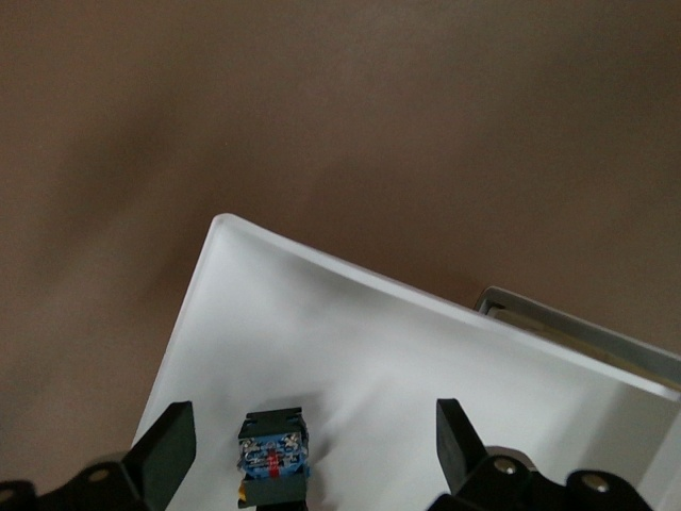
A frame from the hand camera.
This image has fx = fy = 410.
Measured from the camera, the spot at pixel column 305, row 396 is 245 mm away.
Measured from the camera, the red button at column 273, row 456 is 219 mm away.
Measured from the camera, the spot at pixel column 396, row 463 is 254 mm away.
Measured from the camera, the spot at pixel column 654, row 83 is 384 mm away.
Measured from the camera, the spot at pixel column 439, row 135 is 374 mm away.
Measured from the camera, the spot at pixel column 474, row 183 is 383 mm away.
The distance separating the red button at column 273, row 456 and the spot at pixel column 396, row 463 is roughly 81 mm.
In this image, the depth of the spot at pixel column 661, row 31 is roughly 378 mm.
